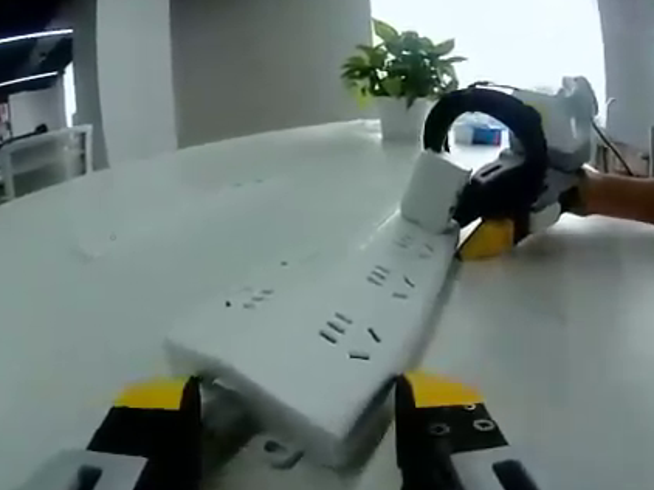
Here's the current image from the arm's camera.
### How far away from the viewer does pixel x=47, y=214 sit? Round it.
36 centimetres

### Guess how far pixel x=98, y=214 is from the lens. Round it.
34 centimetres

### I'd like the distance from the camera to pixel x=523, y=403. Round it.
11 centimetres

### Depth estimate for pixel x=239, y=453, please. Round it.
10 centimetres

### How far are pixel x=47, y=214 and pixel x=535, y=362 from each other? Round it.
58 centimetres

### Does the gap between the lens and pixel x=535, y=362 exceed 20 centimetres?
no

